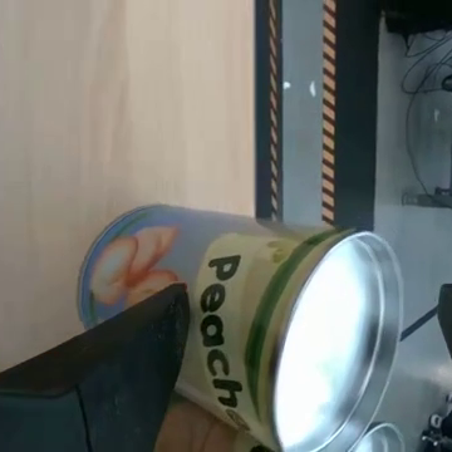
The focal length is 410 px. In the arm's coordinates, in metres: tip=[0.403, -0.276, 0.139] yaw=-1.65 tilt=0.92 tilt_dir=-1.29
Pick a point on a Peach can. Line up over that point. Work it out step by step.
Peach can: pixel (247, 333)
Where the gripper would land: (321, 297)
Gap right in the picture ≈ -0.020 m
Gap up in the picture ≈ -0.007 m
Picture right, in the arm's axes = (cos(yaw), sin(yaw)) = (cos(-1.65), sin(-1.65)) = (-0.079, -0.997)
Picture up, in the arm's axes = (-sin(yaw), cos(yaw)) = (0.997, -0.079)
Move = gap right × picture right + gap up × picture up = -0.020 × (-0.079, -0.997) + (-0.007) × (0.997, -0.079) = (-0.005, 0.020) m
Target = tip + move = (0.403, -0.276) + (-0.005, 0.020) = (0.398, -0.256) m
Length of the move = √((-0.005)² + 0.020²) = 0.021 m
Lined up already (within 0.02 m)? 0.021 ≥ 0.02, so no
